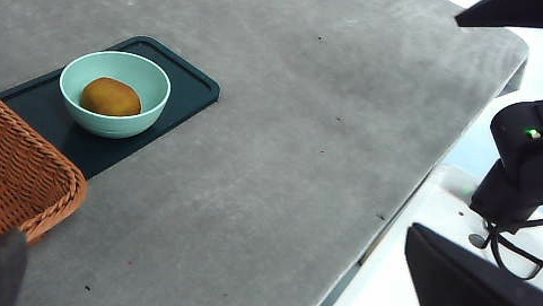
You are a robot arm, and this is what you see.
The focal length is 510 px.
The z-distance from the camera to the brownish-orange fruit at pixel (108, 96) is 57 centimetres.
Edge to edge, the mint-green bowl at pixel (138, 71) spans 12 centimetres.
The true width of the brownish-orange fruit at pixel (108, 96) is 7 centimetres.
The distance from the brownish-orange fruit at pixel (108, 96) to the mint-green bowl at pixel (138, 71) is 7 centimetres.
